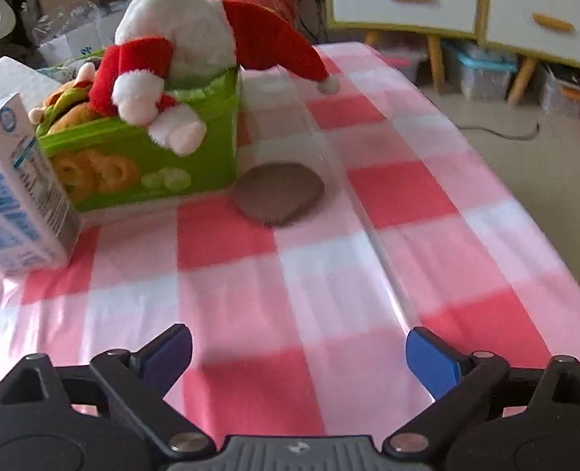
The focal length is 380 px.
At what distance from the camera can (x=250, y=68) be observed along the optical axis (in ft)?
0.78

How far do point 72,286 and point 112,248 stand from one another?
0.113 feet

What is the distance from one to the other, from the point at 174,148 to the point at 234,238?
0.198 feet

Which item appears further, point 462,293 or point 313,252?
point 313,252

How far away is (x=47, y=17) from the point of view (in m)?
0.84

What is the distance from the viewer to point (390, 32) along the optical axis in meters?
0.89

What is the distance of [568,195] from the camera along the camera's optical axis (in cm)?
65.2

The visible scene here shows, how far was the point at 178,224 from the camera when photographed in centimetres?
21.9

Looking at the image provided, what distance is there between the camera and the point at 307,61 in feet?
0.79

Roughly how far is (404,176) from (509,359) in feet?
0.44

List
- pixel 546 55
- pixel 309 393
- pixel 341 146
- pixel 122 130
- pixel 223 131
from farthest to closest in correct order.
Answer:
pixel 546 55, pixel 341 146, pixel 223 131, pixel 122 130, pixel 309 393

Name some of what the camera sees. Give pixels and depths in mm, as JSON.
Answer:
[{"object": "green plastic bin", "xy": [154, 166], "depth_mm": 220}, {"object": "boxy milk carton", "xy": [1, 192], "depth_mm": 160}, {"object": "plush Santa", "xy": [175, 46], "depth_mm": 183}]

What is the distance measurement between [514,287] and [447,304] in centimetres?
4.1

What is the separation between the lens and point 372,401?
136 mm

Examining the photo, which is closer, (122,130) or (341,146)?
(122,130)

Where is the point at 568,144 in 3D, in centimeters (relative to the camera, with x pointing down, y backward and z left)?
(-24.6, -77.4, -73.5)

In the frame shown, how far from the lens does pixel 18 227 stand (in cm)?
17.8

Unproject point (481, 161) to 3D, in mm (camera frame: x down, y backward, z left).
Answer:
(-53, -239, -136)
